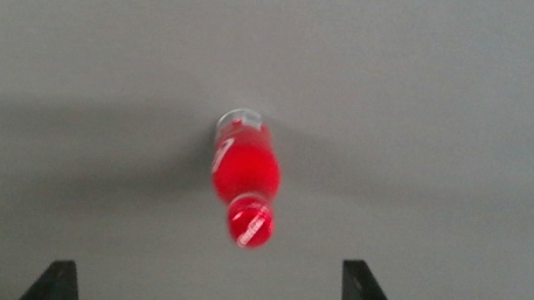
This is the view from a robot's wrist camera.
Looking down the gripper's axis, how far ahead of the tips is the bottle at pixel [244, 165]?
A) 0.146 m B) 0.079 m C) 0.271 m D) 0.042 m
A
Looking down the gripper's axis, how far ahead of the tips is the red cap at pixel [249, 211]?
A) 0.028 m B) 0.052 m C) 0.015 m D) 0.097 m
D
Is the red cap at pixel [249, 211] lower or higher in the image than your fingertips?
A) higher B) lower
A
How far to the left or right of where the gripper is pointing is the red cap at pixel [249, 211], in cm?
Right by 1.8 cm.
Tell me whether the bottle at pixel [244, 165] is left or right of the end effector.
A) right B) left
A
